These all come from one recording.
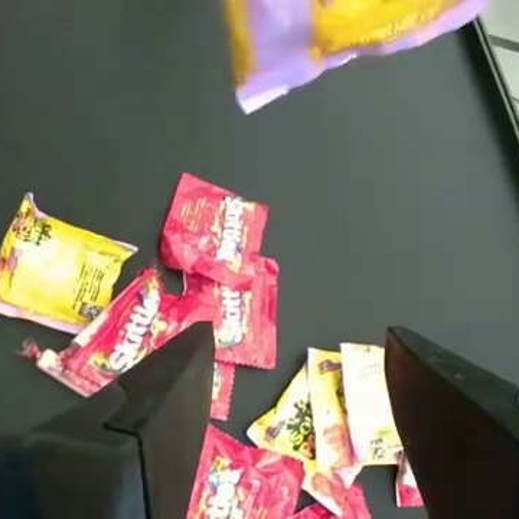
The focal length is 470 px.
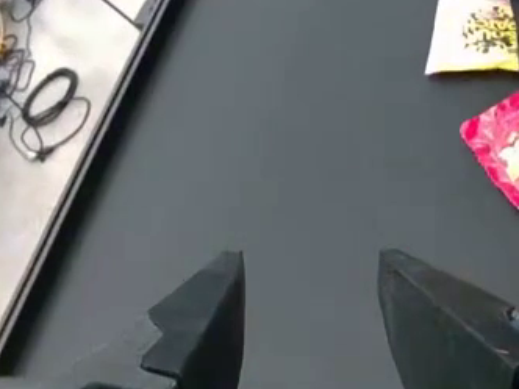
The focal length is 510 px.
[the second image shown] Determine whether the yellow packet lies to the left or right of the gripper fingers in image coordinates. right
